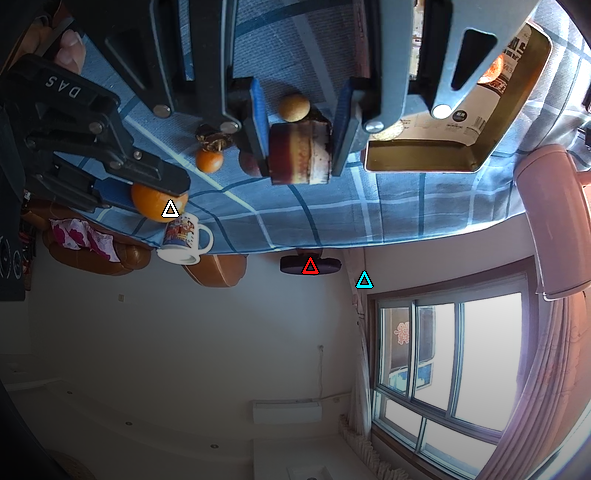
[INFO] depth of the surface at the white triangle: 120 millimetres
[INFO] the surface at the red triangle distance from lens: 2067 millimetres
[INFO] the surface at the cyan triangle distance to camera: 2374 millimetres
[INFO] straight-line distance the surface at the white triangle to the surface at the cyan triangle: 2450 millimetres
